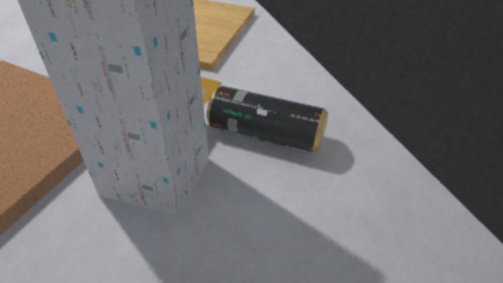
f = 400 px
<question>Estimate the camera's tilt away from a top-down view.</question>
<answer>46 degrees.</answer>
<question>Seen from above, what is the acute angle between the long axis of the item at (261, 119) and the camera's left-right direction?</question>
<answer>20 degrees.</answer>
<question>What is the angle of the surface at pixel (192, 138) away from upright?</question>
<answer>0 degrees.</answer>
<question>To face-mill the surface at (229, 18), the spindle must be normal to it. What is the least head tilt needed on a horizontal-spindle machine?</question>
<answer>90 degrees.</answer>
